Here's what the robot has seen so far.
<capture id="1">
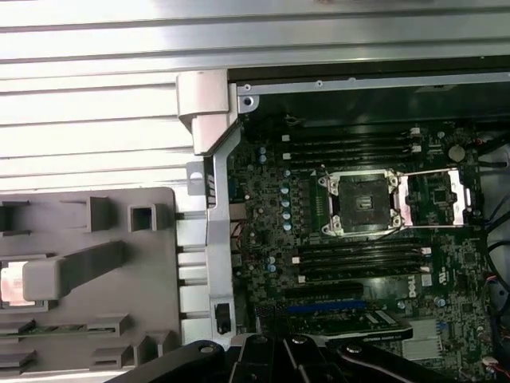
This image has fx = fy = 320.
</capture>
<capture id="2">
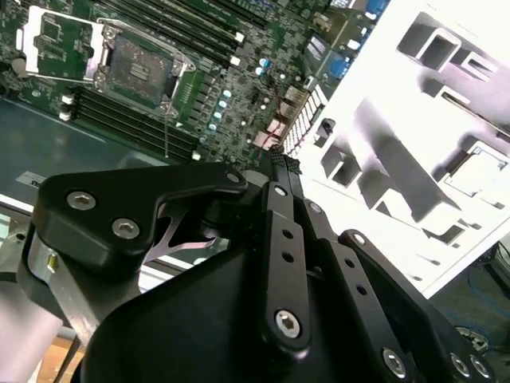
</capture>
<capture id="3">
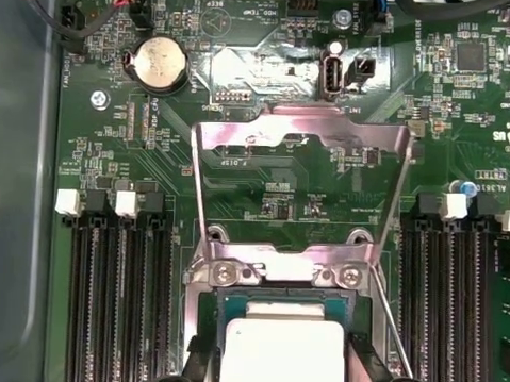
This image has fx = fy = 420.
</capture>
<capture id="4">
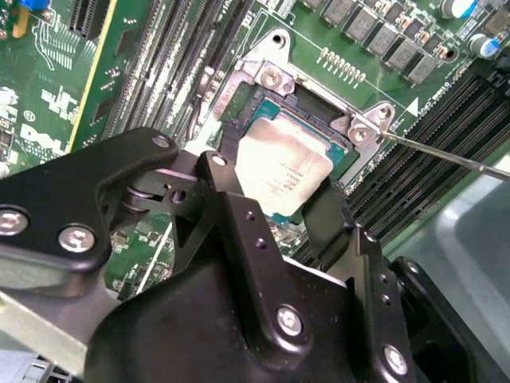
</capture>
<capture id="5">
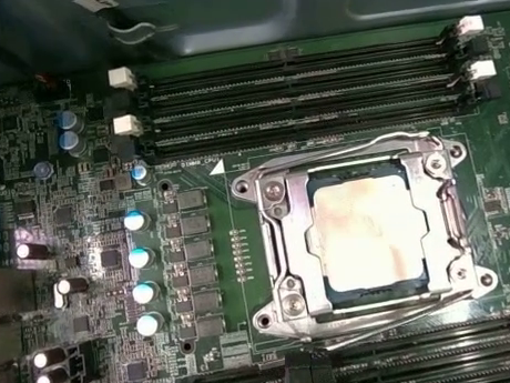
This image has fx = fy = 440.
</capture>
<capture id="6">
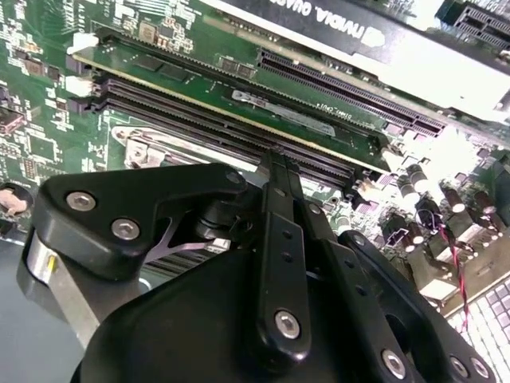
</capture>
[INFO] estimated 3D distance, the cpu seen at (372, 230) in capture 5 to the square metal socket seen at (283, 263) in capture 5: 3.8 cm.
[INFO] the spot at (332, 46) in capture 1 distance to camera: 39.1 cm.
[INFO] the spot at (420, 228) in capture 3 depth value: 15.7 cm.
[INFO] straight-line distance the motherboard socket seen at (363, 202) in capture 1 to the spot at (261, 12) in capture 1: 26.5 cm.
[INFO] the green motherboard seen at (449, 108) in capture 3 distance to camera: 16.5 cm.
